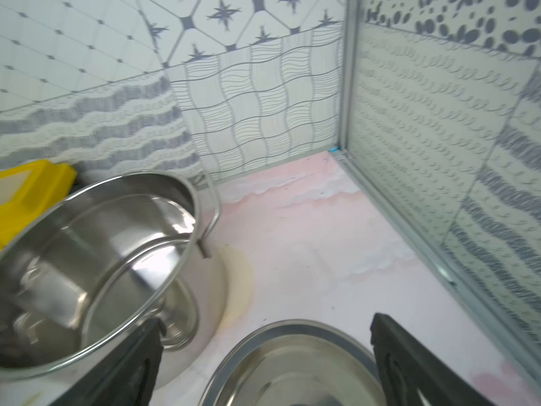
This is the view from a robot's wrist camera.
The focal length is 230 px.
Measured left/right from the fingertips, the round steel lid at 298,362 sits 42 millimetres to the right.
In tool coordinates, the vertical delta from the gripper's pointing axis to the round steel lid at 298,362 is 220 millimetres down.
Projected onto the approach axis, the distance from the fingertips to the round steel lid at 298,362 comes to 112 millimetres.
